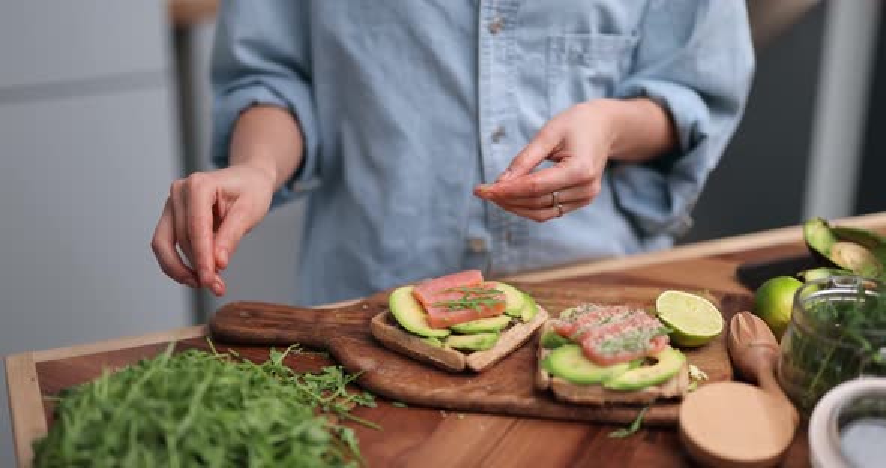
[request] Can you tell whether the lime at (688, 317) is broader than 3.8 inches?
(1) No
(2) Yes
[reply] (1) No
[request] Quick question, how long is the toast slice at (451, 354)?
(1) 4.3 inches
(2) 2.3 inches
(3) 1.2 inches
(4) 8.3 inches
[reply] (1) 4.3 inches
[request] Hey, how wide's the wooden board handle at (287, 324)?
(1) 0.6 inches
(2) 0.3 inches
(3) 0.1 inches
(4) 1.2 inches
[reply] (4) 1.2 inches
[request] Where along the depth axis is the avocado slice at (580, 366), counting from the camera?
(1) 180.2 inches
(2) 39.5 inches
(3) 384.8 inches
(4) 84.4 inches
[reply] (2) 39.5 inches
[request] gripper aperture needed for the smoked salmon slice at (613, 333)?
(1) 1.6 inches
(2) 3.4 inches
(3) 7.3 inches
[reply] (1) 1.6 inches
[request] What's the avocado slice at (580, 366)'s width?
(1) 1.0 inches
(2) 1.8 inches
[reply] (1) 1.0 inches
